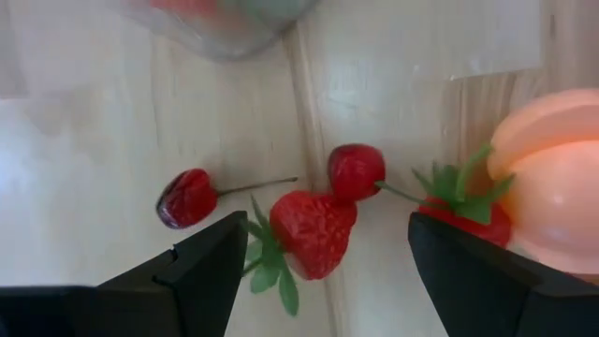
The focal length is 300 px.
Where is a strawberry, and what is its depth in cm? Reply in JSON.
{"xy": [314, 232], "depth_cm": 10.8}
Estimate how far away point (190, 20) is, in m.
0.12
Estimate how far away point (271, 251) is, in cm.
11.8
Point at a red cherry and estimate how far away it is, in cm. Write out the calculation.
Location: (356, 170)
Opposite edges: (329, 174), (385, 170)
Span in the image = sqrt((385 - 329)**2 + (174 - 170)**2) = 56 px
Real span ~ 2.1 cm
Distance from the camera = focal length * real span / span in the image = 300 * 2.1 / 56 = 11.2 cm
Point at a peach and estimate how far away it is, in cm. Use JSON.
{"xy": [552, 178], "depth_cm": 9.4}
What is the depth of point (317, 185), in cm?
12.8
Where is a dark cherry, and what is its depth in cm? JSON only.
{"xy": [188, 197], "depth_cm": 11.2}
